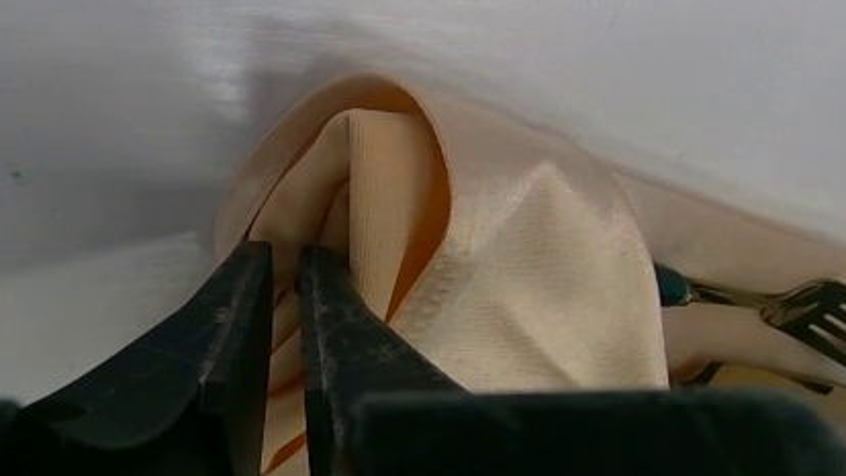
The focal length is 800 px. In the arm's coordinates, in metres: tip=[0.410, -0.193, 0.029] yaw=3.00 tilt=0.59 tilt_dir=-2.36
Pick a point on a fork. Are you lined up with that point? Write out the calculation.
Fork: at (822, 313)
Going straight down, the gripper lands at: (285, 257)
Gap right in the picture ≈ 0.162 m
Gap up in the picture ≈ -0.056 m
Picture right, in the arm's axes = (cos(yaw), sin(yaw)) = (cos(3.00), sin(3.00)) = (-0.990, 0.141)
Picture up, in the arm's axes = (-sin(yaw), cos(yaw)) = (-0.141, -0.990)
Move = gap right · picture right + gap up · picture up = 0.162 · (-0.990, 0.141) + (-0.056) · (-0.141, -0.990) = (-0.152, 0.078) m
Target = tip + move = (0.410, -0.193) + (-0.152, 0.078) = (0.258, -0.115) m
Length of the move = √((-0.152)² + 0.078²) = 0.171 m
Lined up (within 0.02 m)? 0.171 ≥ 0.02, so no
